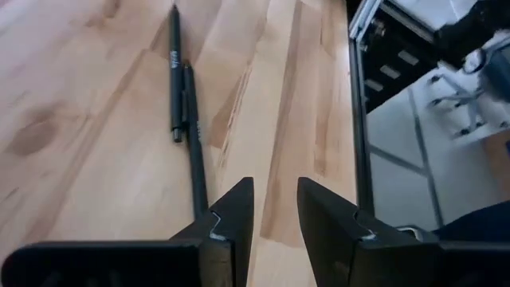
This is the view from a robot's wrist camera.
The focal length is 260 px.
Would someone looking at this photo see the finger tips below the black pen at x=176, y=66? Yep.
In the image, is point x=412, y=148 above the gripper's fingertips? Yep.
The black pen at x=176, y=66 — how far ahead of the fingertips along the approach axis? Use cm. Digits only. 12.7
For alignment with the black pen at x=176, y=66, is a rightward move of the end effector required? Nope.
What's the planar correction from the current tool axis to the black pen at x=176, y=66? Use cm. left 7.7 and up 4.4
